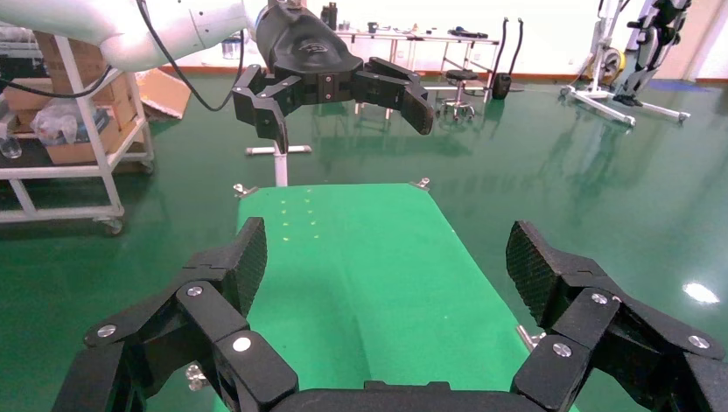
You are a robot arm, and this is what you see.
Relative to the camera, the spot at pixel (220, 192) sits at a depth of 2507 millimeters.
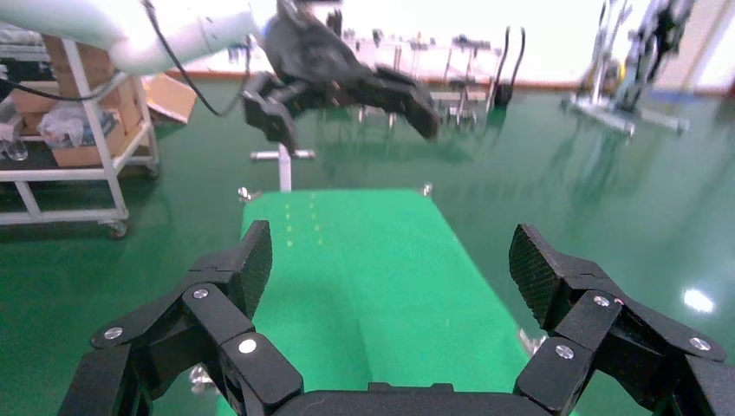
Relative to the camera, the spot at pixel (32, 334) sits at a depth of 1546 millimeters.
